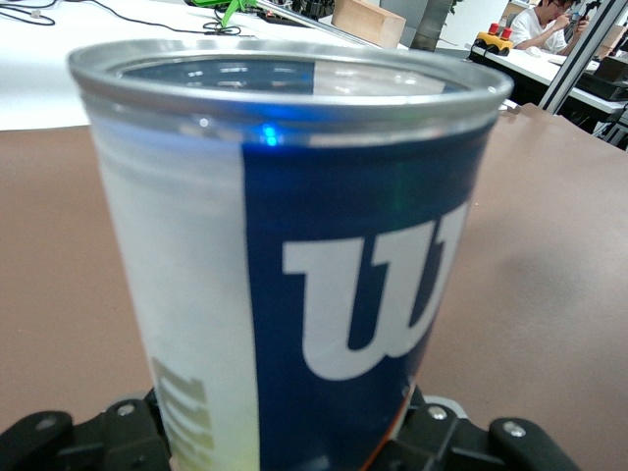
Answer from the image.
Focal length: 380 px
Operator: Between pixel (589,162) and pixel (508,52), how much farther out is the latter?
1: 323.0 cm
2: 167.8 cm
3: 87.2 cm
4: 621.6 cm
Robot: 3
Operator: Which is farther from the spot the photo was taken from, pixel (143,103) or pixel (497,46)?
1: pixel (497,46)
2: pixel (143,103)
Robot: 1
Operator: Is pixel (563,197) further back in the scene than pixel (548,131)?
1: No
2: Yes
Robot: 1
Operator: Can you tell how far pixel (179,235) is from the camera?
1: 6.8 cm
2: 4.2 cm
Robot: 1
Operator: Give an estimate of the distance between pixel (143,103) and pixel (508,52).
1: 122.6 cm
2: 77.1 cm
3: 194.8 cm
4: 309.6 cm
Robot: 3
